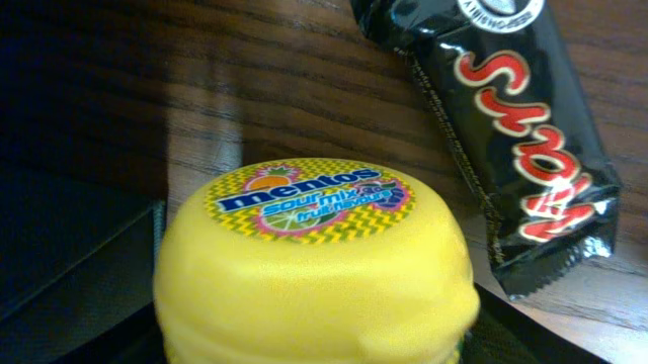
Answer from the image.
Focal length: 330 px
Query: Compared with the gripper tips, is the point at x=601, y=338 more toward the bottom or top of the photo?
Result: bottom
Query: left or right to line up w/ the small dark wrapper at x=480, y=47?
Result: right
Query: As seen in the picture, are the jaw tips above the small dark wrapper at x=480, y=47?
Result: no
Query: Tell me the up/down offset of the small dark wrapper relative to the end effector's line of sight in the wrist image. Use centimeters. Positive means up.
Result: 6.9
